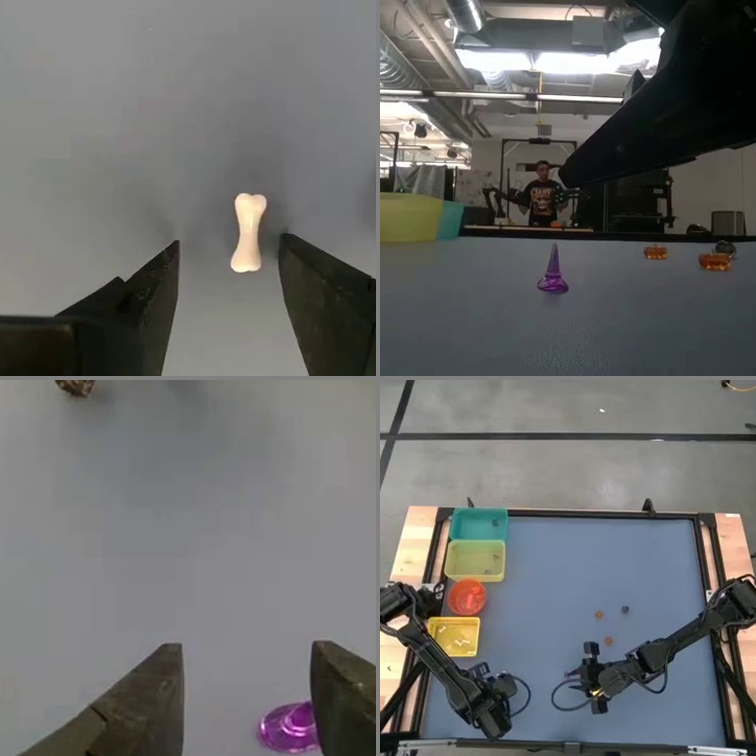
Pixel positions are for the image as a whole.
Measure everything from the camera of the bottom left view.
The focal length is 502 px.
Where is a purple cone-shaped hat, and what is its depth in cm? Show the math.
Position in the image: (290, 727)
Edge pixels: (282, 705), (291, 753)
Size in the image = sqrt((291 - 282)^2 + (753 - 705)^2) = 49 px
Physical size: about 1.4 cm
Depth = focal length * physical size / size in the image = 502 * 1.4 / 49 = 14.3 cm
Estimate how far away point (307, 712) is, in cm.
15.1
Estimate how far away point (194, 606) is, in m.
0.177
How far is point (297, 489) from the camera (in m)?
0.211
